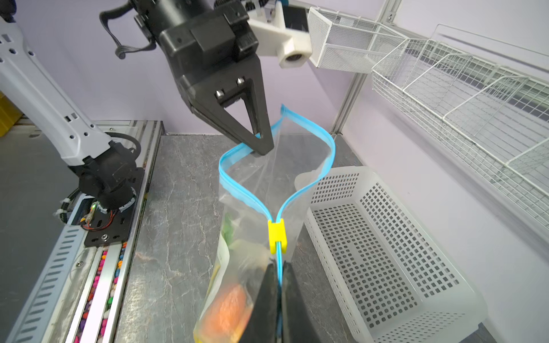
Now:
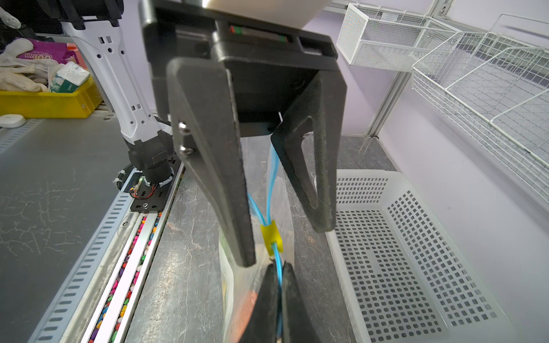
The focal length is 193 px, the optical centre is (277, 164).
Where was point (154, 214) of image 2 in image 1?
[117, 246]
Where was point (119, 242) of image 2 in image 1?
[75, 288]
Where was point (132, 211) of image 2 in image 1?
[87, 247]
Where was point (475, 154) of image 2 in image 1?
[426, 144]
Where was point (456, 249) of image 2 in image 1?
[421, 229]
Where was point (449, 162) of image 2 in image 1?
[406, 153]
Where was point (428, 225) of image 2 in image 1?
[397, 212]
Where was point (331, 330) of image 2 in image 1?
[327, 329]
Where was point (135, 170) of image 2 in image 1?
[83, 196]
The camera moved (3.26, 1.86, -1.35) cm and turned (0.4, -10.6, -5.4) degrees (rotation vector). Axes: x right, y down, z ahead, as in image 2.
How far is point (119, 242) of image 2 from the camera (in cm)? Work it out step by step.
Match in image 1: (75, 288)
Lens distortion: small, but non-square pixels can throw off triangulation
Estimated depth ≈ 40.7 cm
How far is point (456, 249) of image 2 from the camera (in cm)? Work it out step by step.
Match in image 1: (421, 229)
Lens distortion: small, but non-square pixels can throw off triangulation
Estimated depth ≈ 38.0 cm
